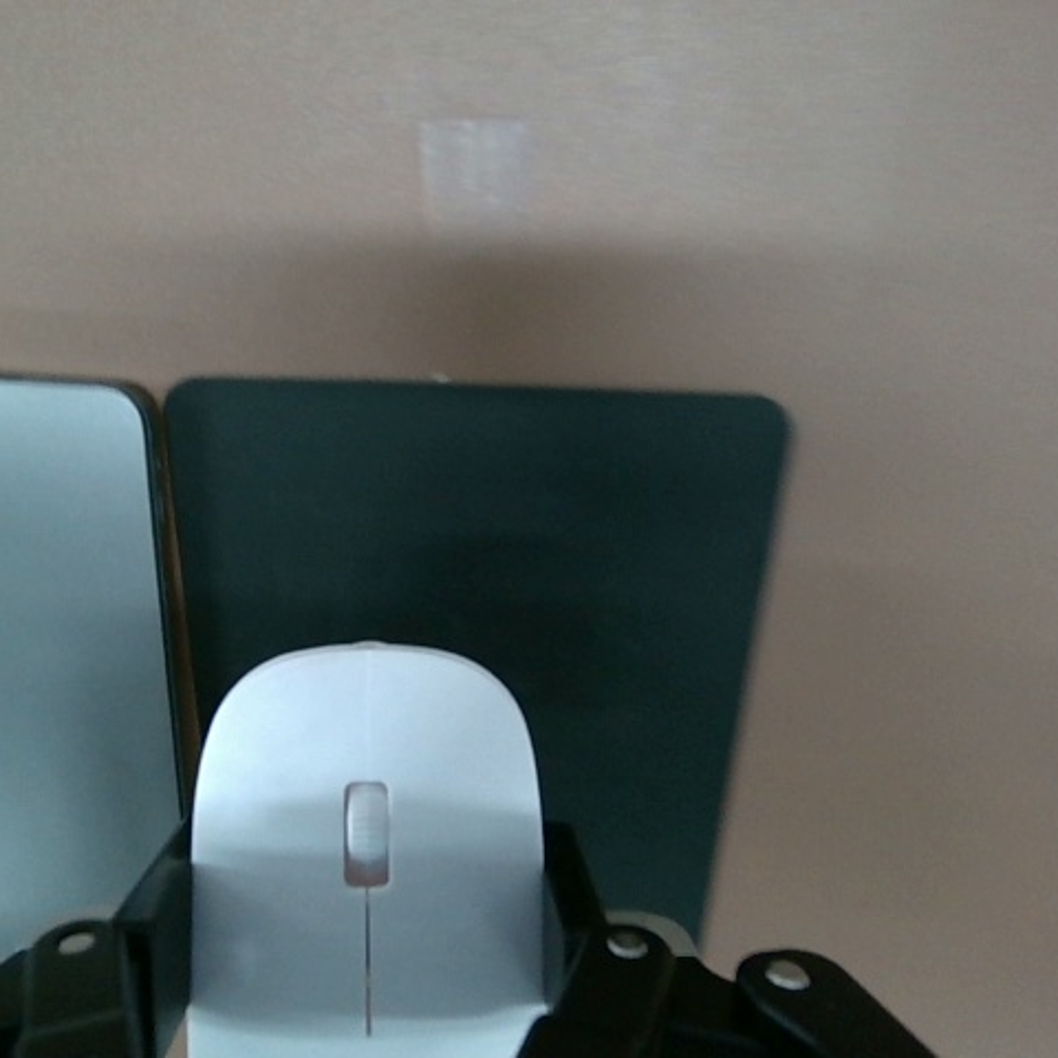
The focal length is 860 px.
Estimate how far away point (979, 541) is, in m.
0.221
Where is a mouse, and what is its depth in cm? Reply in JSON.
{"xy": [366, 825], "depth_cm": 14.5}
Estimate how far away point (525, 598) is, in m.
0.237
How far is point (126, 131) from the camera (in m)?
0.203
